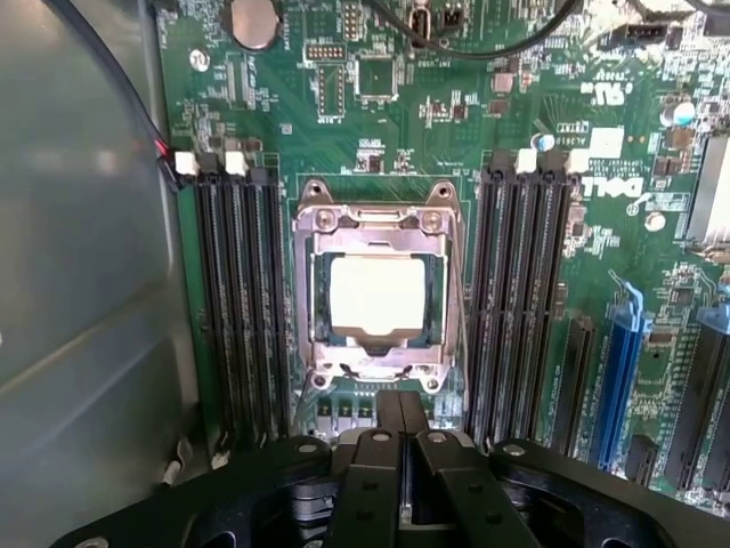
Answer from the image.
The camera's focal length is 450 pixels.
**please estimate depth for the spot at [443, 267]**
202 mm

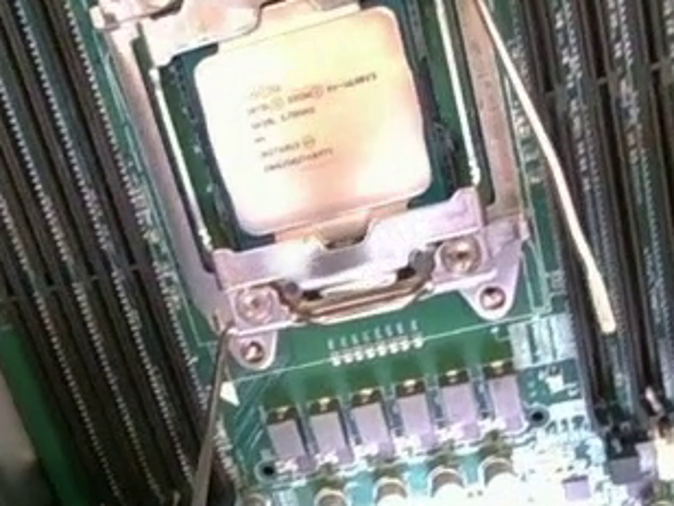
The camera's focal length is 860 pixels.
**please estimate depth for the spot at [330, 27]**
175 mm

